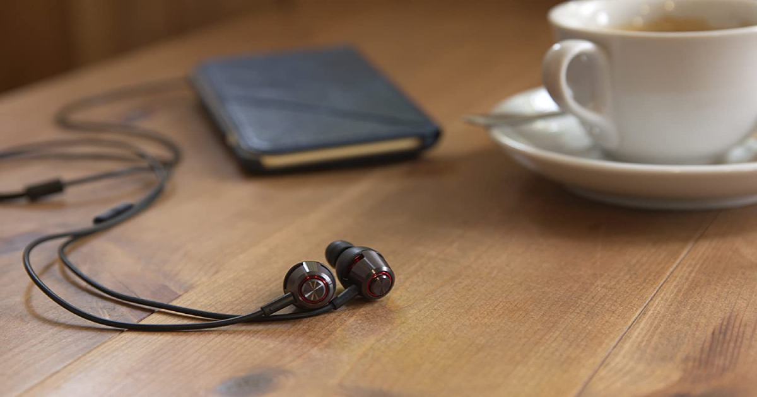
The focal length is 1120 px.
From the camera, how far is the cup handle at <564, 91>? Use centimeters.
43.3 cm
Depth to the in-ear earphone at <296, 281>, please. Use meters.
0.374 m
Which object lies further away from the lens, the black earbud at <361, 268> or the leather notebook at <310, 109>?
the leather notebook
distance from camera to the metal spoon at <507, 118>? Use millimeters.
494 mm
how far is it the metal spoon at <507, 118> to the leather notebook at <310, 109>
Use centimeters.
10.3 cm
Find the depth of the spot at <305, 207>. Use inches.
18.4 in
